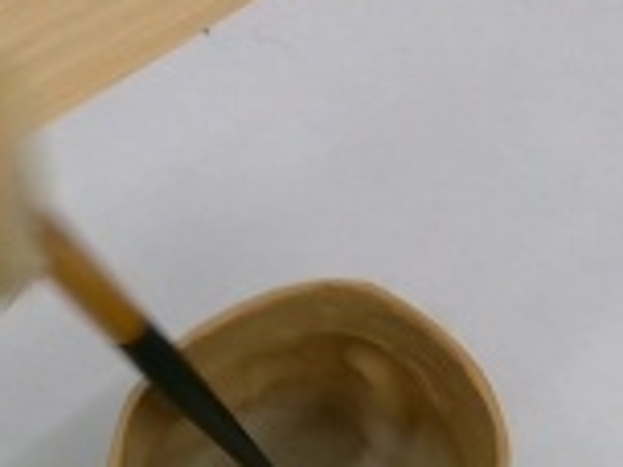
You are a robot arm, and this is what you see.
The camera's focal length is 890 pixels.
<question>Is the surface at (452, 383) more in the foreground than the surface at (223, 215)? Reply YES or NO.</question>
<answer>YES</answer>
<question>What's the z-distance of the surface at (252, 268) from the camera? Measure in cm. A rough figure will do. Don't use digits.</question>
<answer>Twenty-eight centimetres</answer>
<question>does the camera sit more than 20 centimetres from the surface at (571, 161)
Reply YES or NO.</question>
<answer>YES</answer>
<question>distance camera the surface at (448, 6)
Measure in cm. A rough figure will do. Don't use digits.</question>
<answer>Thirty-five centimetres</answer>
